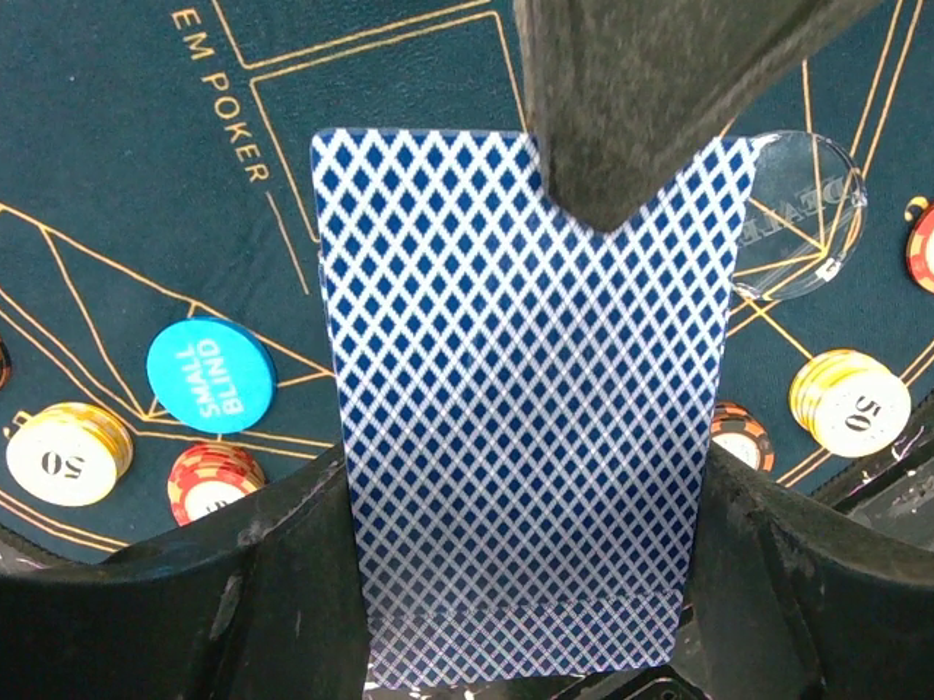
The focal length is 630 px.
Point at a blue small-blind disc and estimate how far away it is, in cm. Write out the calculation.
Location: (209, 363)
Endpoints: (151, 344), (269, 403)
Apparent size = √((269 − 151)² + (403 − 344)²) = 132 px
Physical size ≈ 5.0 cm
Depth = focal length × physical size ÷ apparent size = 630 × 5.0 ÷ 132 = 23.9 cm
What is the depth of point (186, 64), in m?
0.210
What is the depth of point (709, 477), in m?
0.113
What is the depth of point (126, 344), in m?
0.251
